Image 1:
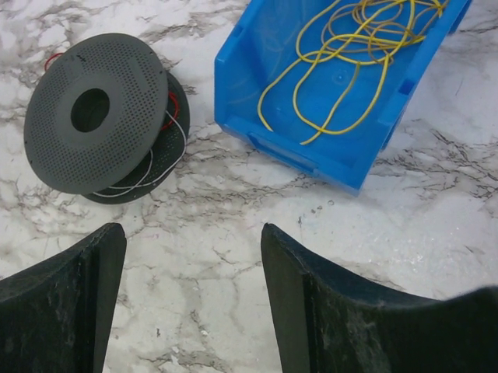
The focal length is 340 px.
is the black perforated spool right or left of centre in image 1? left
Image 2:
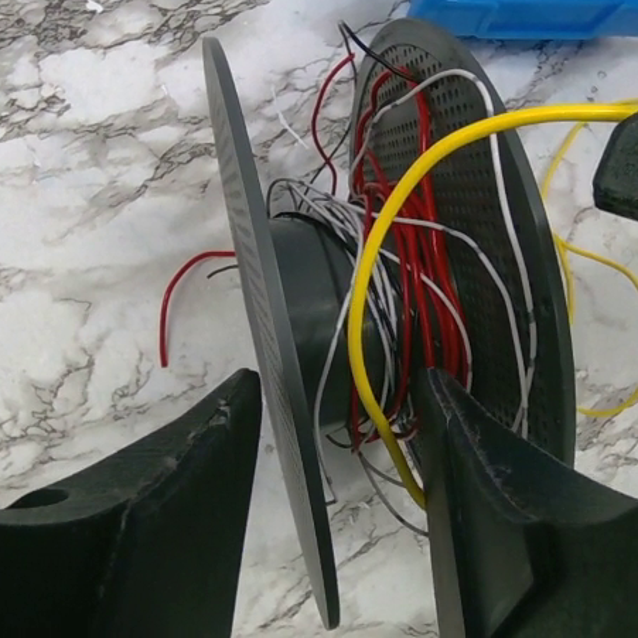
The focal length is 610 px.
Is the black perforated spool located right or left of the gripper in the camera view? right
